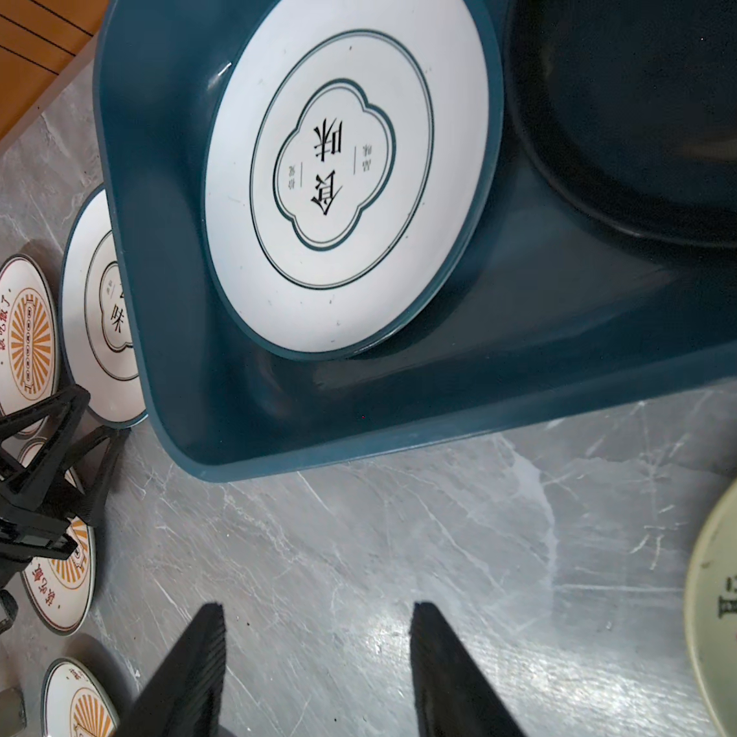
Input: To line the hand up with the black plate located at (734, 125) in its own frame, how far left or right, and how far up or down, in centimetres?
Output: The alignment correction needed for the black plate located at (734, 125) in the end effector's frame is 12.8 cm right and 9.2 cm up.
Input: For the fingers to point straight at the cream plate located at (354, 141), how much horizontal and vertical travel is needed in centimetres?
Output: Depth aside, aligning with the cream plate located at (354, 141) needs a move of 2.1 cm right and 8.7 cm up.
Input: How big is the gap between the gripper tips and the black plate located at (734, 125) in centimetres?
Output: The black plate located at (734, 125) lies roughly 18.0 cm from the fingertips.
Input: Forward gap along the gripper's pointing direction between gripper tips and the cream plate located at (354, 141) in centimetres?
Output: The gripper's remaining advance to be level with the cream plate located at (354, 141) is 17.7 cm.
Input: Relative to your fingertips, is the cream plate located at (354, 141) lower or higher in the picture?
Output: The cream plate located at (354, 141) is higher in the picture.
